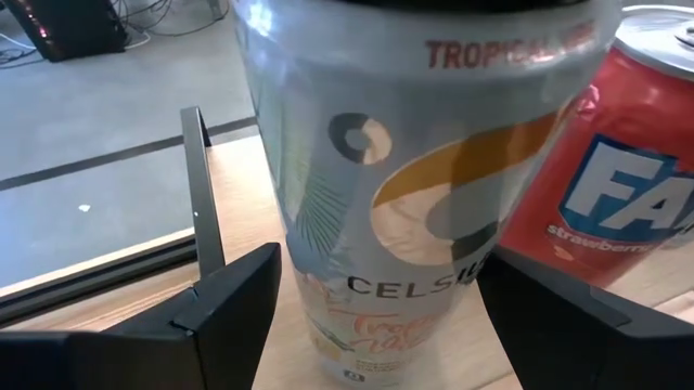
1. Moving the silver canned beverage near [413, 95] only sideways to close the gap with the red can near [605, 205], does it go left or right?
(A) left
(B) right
B
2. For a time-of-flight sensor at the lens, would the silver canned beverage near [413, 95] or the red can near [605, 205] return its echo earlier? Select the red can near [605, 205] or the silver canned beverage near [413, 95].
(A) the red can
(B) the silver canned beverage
B
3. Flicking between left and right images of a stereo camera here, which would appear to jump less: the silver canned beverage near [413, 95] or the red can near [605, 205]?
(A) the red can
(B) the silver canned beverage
A
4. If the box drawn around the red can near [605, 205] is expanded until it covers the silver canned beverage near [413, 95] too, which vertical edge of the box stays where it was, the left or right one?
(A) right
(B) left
A
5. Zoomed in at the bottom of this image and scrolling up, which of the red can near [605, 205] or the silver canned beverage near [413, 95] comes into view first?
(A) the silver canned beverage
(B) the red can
B
